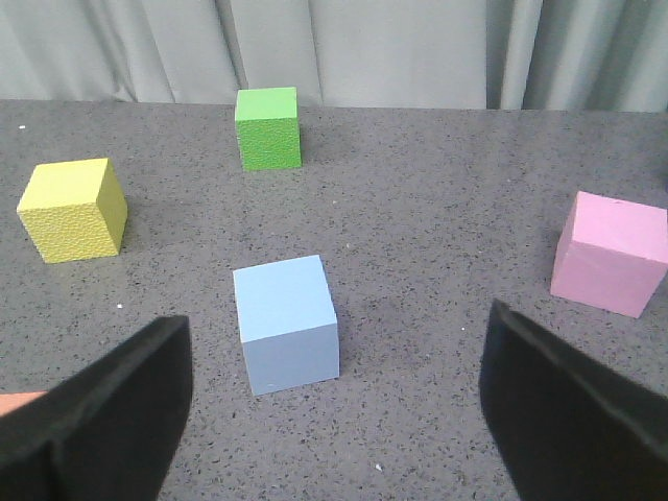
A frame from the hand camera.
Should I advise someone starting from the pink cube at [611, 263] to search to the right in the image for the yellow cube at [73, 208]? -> no
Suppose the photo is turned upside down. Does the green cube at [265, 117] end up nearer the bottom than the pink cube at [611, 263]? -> yes
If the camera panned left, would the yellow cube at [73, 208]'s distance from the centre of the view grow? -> no
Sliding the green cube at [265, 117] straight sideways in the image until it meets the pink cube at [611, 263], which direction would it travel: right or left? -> right
